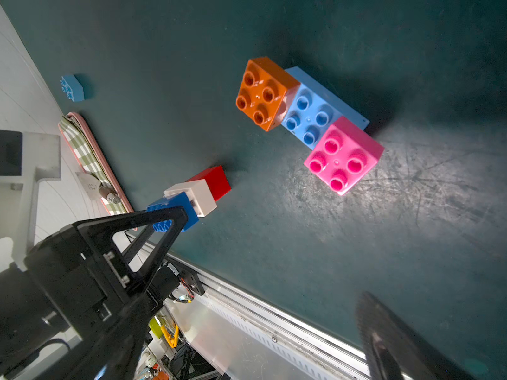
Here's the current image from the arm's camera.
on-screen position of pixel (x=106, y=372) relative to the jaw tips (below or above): below
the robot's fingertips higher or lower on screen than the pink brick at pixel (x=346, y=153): lower
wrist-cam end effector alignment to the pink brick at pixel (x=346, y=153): right: 5.9 cm and up: 4.9 cm
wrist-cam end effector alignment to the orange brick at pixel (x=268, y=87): right: 1.4 cm and up: 8.0 cm
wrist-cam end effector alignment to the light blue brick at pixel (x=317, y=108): right: 4.7 cm and up: 6.8 cm
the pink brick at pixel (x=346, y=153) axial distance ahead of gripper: 5.8 cm
